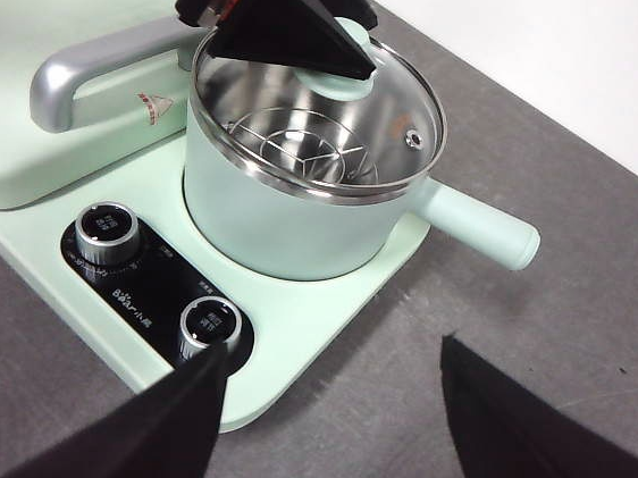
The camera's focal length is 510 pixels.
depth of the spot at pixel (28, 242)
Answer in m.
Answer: I'd say 0.300 m.
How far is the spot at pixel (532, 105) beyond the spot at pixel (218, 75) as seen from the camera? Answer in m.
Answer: About 0.335 m further away.
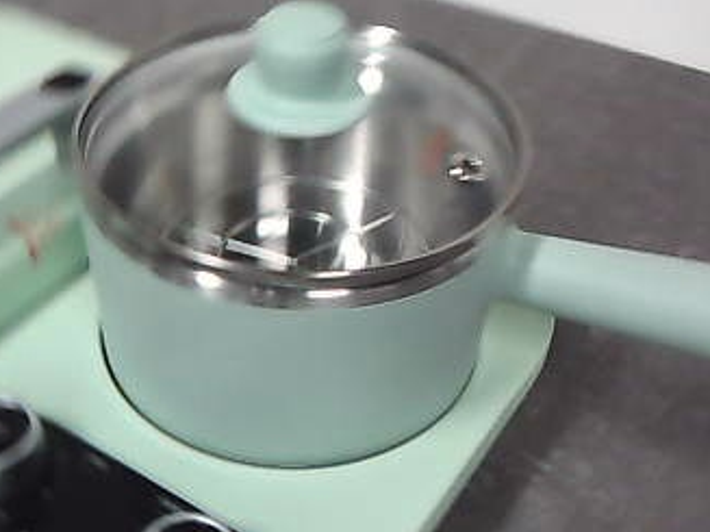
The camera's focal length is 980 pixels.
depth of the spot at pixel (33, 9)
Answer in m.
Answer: I'd say 0.721 m.
